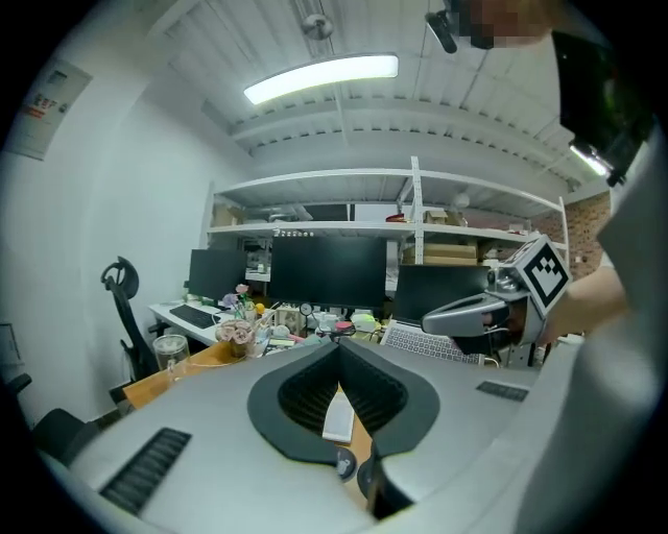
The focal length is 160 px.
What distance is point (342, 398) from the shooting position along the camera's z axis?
34.5 centimetres

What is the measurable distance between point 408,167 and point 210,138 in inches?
93.73

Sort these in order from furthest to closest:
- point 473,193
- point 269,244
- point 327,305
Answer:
1. point 269,244
2. point 473,193
3. point 327,305

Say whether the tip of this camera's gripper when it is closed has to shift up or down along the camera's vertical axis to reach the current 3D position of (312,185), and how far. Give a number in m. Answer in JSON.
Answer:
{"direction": "up", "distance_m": 0.758}

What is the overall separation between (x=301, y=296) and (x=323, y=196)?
1196 millimetres

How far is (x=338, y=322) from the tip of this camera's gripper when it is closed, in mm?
636

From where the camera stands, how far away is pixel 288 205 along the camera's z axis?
5.896 ft

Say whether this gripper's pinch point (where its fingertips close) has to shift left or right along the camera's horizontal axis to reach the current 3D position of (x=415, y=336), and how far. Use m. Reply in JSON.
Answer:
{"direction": "right", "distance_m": 0.280}

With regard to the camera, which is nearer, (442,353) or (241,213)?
(442,353)

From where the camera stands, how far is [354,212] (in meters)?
4.32

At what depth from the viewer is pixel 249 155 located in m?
1.88

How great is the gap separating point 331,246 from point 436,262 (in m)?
0.76

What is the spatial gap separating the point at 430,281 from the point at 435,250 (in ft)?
1.91

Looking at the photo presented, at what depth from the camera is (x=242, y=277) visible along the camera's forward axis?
0.93 meters

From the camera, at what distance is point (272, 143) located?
74.01 inches

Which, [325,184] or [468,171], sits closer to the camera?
[325,184]

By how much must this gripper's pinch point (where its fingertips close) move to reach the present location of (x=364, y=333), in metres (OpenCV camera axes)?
(0.119, 0.255, 0.549)

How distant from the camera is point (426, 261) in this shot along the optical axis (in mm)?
1014

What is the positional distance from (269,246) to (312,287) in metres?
1.32

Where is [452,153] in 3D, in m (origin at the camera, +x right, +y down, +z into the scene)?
(1.487, -1.410, 1.494)

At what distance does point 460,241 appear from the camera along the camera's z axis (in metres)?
1.11

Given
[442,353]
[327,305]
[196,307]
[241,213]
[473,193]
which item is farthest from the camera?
[241,213]

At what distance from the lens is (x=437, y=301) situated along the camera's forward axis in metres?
0.52

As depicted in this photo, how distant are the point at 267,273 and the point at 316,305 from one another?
0.68m

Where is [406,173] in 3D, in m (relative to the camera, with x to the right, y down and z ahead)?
(0.521, -0.669, 1.017)

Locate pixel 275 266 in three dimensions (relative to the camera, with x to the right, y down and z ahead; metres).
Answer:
(-0.331, 0.014, 0.823)
